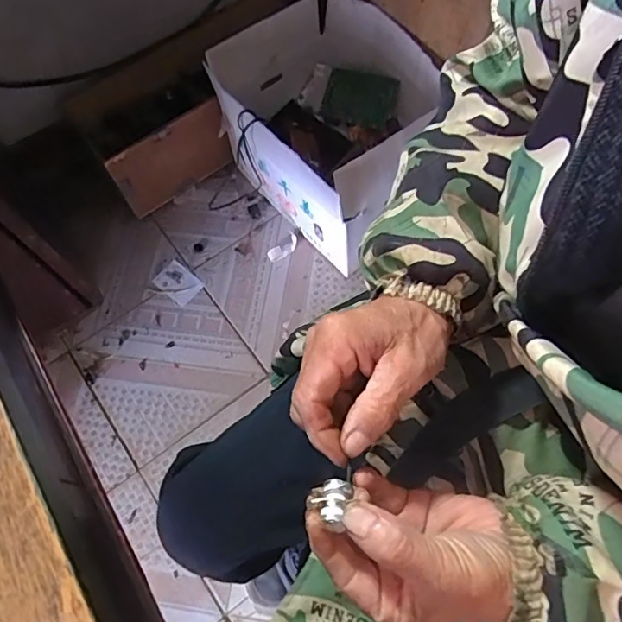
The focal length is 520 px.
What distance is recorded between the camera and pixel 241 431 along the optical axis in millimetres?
538

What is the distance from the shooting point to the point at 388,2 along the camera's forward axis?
3.352ft

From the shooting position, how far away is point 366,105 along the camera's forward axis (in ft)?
3.688

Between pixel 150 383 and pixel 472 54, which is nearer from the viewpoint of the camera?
pixel 472 54

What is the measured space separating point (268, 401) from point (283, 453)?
6.2 centimetres

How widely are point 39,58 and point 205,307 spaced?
0.586 m

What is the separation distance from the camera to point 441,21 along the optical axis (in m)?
0.923

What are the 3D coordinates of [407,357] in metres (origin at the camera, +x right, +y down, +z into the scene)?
(0.057, 0.027, 0.308)

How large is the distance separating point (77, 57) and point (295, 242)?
602 mm

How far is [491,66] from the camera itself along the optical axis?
0.398 m

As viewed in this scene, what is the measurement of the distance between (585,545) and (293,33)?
3.741 ft

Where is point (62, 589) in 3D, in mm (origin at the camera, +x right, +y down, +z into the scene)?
(-96, 108, 203)

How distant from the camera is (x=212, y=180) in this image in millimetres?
1344

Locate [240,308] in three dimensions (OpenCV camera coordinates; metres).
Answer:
(-0.155, -0.005, 1.150)

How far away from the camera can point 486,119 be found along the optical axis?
38.9 cm

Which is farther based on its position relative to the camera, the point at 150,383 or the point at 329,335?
the point at 150,383

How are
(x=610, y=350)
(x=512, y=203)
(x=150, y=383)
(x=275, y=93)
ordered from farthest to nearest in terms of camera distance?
(x=275, y=93)
(x=150, y=383)
(x=512, y=203)
(x=610, y=350)

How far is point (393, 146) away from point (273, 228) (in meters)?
0.414

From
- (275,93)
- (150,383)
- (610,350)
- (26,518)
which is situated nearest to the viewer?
(26,518)

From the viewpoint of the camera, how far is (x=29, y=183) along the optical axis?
47.16 inches

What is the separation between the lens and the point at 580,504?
0.984 ft

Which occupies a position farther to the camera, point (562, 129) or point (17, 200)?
point (17, 200)
